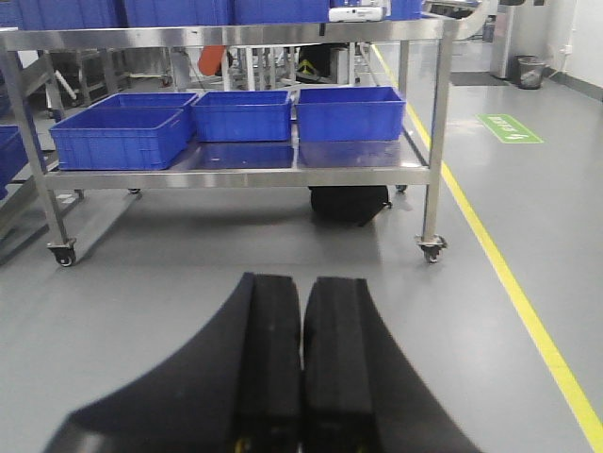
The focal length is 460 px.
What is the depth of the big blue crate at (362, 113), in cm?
190.6
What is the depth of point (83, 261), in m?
1.890
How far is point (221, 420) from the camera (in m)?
0.064
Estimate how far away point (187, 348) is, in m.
0.084
